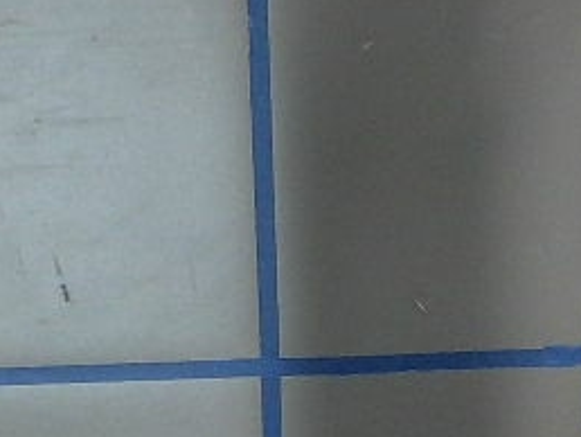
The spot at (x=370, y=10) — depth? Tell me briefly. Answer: Looks like 0.490 m.
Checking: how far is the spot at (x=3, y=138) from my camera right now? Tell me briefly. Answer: Depth: 0.501 m.
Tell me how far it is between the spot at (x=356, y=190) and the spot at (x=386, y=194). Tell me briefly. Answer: 0.014 m
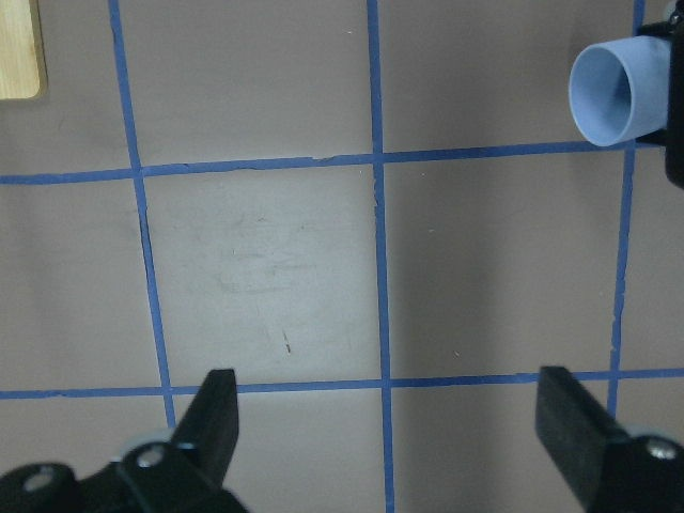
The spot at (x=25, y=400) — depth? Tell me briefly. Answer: Looks like 0.552 m.
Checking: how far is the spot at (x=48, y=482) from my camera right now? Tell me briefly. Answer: Depth: 0.091 m.
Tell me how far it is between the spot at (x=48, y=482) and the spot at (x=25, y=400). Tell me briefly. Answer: 0.567 m
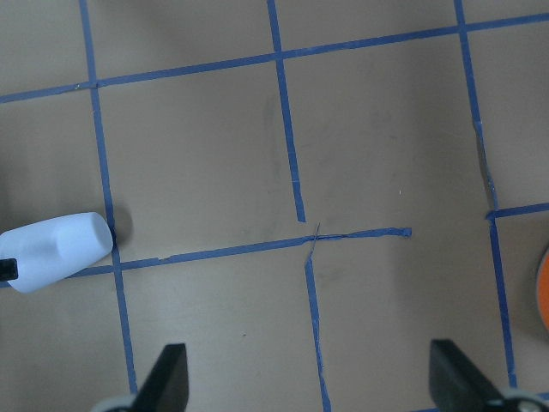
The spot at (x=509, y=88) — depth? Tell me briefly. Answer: Looks like 0.502 m.
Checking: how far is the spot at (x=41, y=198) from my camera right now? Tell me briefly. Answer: Depth: 0.514 m.
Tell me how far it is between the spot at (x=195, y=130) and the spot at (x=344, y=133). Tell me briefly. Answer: 0.190 m
